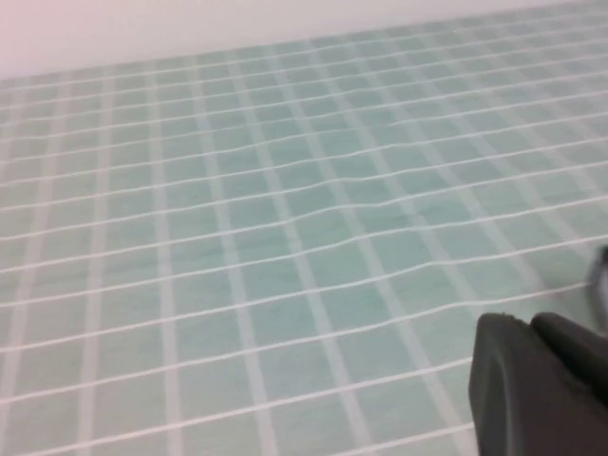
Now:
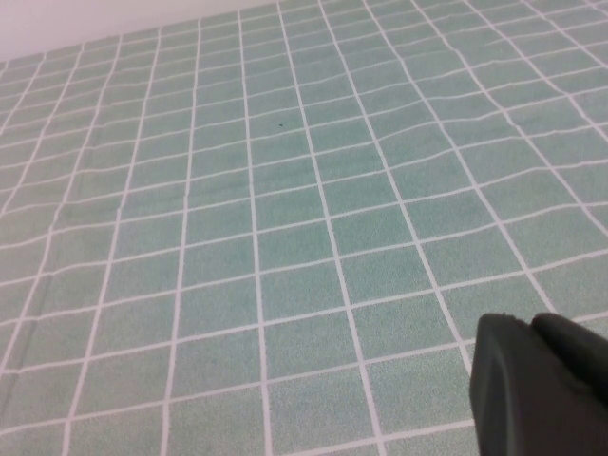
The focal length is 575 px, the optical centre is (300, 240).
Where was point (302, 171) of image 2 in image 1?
[216, 251]
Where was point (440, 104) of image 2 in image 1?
[347, 185]
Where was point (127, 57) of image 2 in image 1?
[30, 104]
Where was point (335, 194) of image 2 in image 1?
[248, 278]
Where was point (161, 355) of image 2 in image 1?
out of view
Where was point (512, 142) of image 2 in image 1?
[414, 232]
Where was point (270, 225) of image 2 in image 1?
[181, 312]
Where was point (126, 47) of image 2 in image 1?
[29, 93]
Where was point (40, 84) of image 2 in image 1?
out of view
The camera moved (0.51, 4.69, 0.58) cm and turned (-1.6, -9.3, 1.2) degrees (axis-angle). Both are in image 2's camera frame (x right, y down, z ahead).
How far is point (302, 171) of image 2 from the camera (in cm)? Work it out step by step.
Same point in image 1: (216, 251)
Lens distortion: small
Corrected for the turn = (216, 251) rotated by (1.6, 9.3, -1.2) degrees = (310, 236)
Shift in y = 236 - 171 = 65 px
Pixels from centre = 236 - 240 = -4 px
Depth = (focal length * move down - pixels from centre * move ahead) / shift = (575 * 4.69 - (-4) * 0.58) / 65 = (2696.75 - (-2.32)) / 65 = 2699.07 / 65 = 41.5 cm
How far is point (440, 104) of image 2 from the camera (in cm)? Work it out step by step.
Same point in image 1: (347, 185)
Lens distortion: small
Corrected for the turn = (347, 185) rotated by (1.6, 9.3, -1.2) degrees = (442, 165)
Shift in y = 165 - 104 = 61 px
Pixels from centre = 165 - 240 = -75 px
Depth = (focal length * move down - pixels from centre * move ahead) / shift = (575 * 4.69 - (-75) * 0.58) / 61 = (2696.75 - (-43.5)) / 61 = 2740.25 / 61 = 44.9 cm
